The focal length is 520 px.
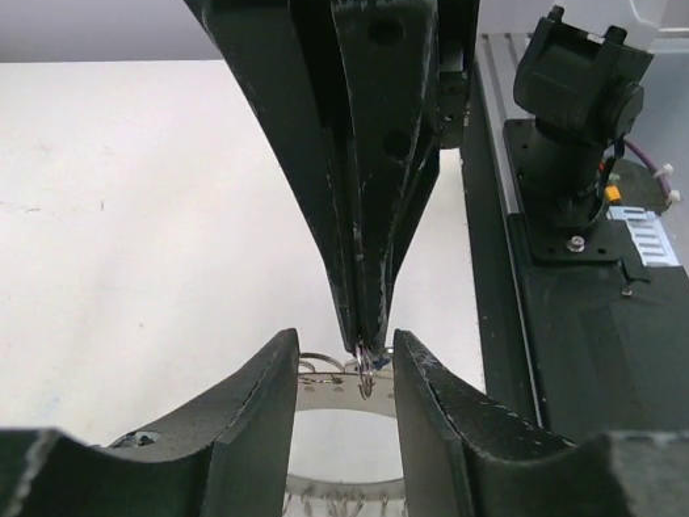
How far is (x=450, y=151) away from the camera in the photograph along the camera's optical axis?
0.525 meters

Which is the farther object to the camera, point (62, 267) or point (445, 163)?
point (445, 163)

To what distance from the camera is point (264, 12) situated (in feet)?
0.380

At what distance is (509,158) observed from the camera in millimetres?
499

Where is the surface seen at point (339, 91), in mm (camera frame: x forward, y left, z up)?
(141, 1, 45)

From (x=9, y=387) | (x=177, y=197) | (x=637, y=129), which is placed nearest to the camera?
(x=9, y=387)

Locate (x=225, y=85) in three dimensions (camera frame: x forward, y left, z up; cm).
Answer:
(63.2, 14.4, 20.8)

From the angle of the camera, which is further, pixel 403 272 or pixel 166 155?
pixel 166 155

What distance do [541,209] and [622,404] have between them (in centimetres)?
18.1

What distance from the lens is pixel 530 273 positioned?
410 mm

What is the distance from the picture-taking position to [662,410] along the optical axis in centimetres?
32.5

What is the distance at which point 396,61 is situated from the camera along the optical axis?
121 millimetres

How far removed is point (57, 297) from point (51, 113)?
29.8 cm

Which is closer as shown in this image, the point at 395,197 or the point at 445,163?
the point at 395,197

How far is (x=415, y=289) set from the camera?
1.340 ft

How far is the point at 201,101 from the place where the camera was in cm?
61.0

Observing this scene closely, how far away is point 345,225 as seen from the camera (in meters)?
0.159

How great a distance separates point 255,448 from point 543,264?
1.219ft

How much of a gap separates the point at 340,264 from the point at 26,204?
1.507ft

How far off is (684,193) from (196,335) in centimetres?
44.3

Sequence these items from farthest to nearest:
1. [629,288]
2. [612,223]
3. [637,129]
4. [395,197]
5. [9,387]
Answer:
[637,129] → [612,223] → [629,288] → [9,387] → [395,197]

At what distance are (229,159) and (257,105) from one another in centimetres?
41.0

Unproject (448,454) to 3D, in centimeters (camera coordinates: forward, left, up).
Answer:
(7.0, -1.4, -2.7)
